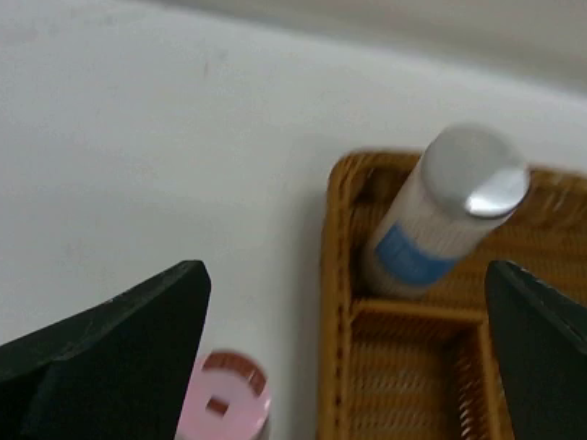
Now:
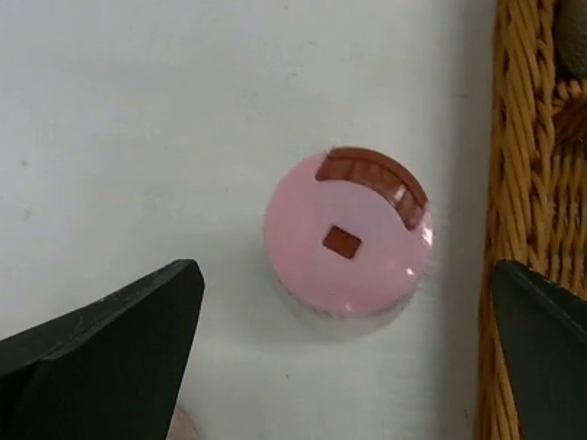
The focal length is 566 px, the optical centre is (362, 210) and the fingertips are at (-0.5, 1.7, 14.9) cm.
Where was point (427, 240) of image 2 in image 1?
[267, 404]
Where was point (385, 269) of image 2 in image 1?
[242, 422]
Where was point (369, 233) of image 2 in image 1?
[233, 400]
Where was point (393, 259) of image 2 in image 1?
[247, 416]
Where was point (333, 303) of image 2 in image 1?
out of view
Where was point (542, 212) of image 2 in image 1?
[343, 384]
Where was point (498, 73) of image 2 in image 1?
[322, 292]
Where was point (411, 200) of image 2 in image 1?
[258, 379]
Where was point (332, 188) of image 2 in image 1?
[212, 373]
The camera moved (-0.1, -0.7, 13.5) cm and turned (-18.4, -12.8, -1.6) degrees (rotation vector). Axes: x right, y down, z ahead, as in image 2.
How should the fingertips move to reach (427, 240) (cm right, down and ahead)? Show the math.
In image 1: (267, 404)
Lens distortion: small
With the camera's turn undone = (267, 404) rotated by (18.4, 12.8, 1.6) degrees = (394, 213)
Shift in x = 394 - 427 = -33 px
Pixels from centre = 394 - 362 = 32 px
Depth = (focal length * move right - pixels from centre * move ahead) / shift = (566 * (-0.1) - 32 * 13.5) / (-33) = (-56.6 - 432) / (-33) = -488.6 / (-33) = 14.8 cm
Right of the camera = (x - centre x) * depth / focal length = (427 - 362) * 14.8 / 566 = 1.7 cm
Down from the camera = (y - centre y) * depth / focal length = (240 - 210) * 14.8 / 566 = 0.8 cm
From the fingertips = (right, down, depth) - fingertips = (1.7, 0.8, 14.8) - (-0.5, 1.7, 14.9) = (2.2, -0.9, -0.1) cm
If I closed now, would that point be between the fingertips? maybe
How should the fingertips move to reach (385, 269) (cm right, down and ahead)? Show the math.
In image 1: (242, 422)
Lens distortion: small
With the camera's turn undone = (242, 422) rotated by (18.4, 12.8, 1.6) degrees = (372, 227)
Shift in y = 227 - 269 = -42 px
Pixels from centre = 227 - 210 = 17 px
Depth = (focal length * move down - pixels from centre * move ahead) / shift = (566 * (-0.7) - 17 * 13.5) / (-42) = (-396.2 - 229.5) / (-42) = -625.7 / (-42) = 14.9 cm
Right of the camera = (x - centre x) * depth / focal length = (385 - 362) * 14.9 / 566 = 0.6 cm
Down from the camera = (y - centre y) * depth / focal length = (269 - 210) * 14.9 / 566 = 1.6 cm
From the fingertips = (right, down, depth) - fingertips = (0.6, 1.6, 14.9) - (-0.5, 1.7, 14.9) = (1.1, -0.1, 0.0) cm
If I closed now, would that point be between the fingertips? yes
